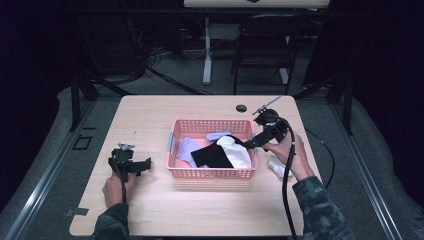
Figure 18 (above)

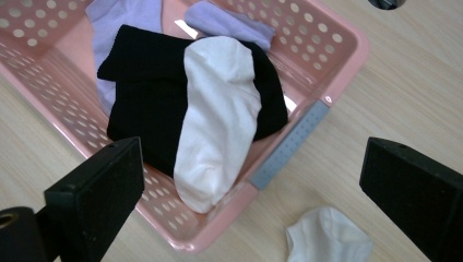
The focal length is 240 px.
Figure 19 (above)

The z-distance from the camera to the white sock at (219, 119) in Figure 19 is 21.1 centimeters.
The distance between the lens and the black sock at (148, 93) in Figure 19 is 23.5 centimeters.
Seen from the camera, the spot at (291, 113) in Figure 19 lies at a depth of 25.4 centimeters.
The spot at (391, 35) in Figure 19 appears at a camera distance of 27.3 centimeters.
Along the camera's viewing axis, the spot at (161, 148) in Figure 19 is 22.9 centimeters out.
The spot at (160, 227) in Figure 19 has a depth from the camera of 16.0 centimeters.
